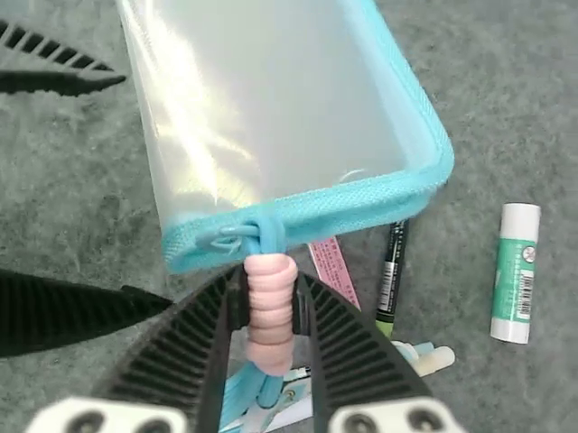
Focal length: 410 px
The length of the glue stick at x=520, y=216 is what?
8.3 cm
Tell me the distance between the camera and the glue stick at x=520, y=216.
24.9 cm
